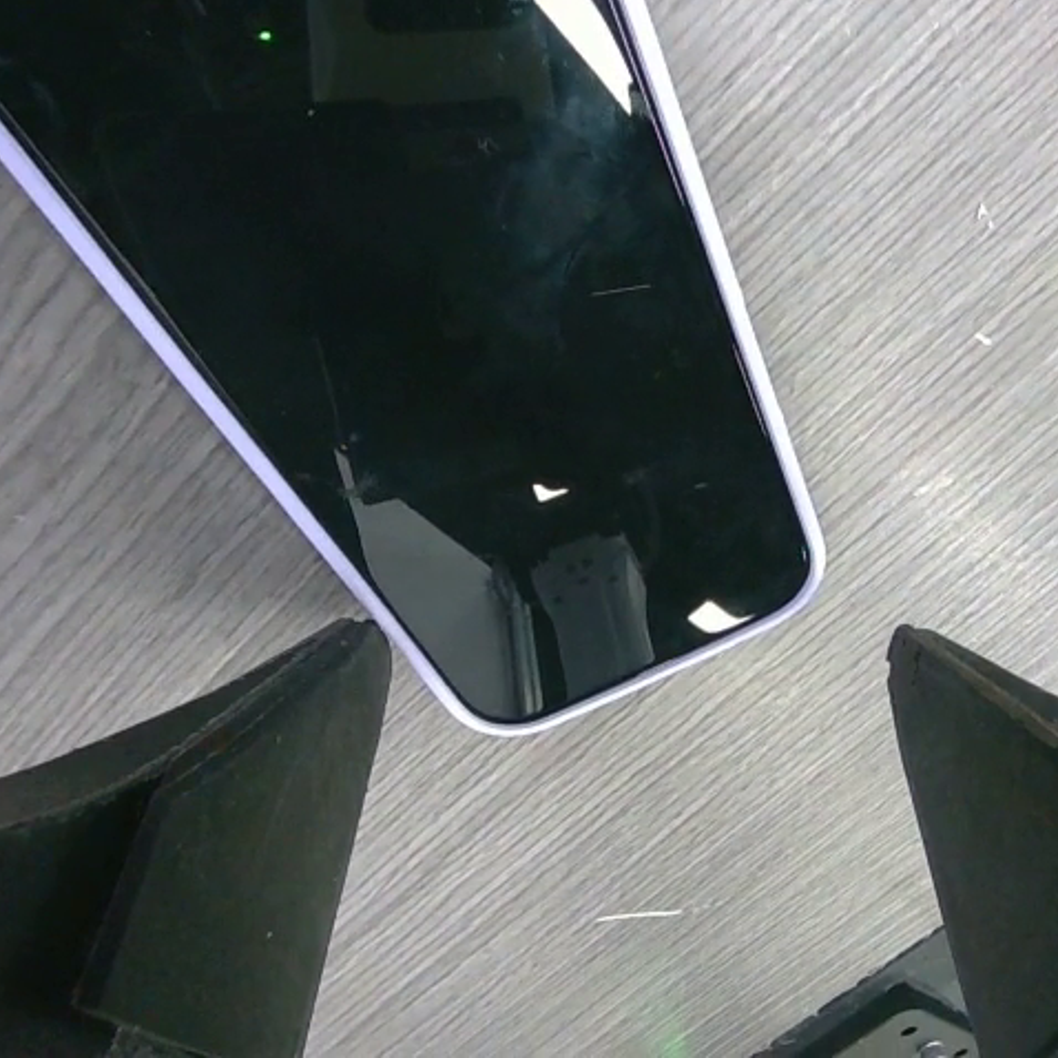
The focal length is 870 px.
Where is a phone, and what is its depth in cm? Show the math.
Position in the image: (406, 229)
Endpoints: (219, 426), (663, 67)
Apparent size = sqrt((663 - 219)^2 + (426 - 67)^2) = 571 px
Actual size ≈ 8.1 cm
Distance = focal length * actual size / apparent size = 870 * 8.1 / 571 = 12.3 cm
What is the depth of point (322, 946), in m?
0.119
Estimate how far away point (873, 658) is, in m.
0.199
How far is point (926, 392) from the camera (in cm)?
16.1
